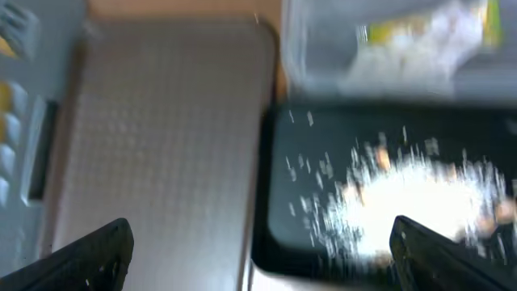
Input: is the black tray seen at (323, 202) left of the jaws
Output: No
Input: How much does the wrist need to advance for the fingertips to be even with the black tray seen at (323, 202)?
Output: Around 17 centimeters
Input: Along the tool's pointing axis, how far past the tip is the brown tray seen at (161, 137)?
Output: Around 25 centimeters
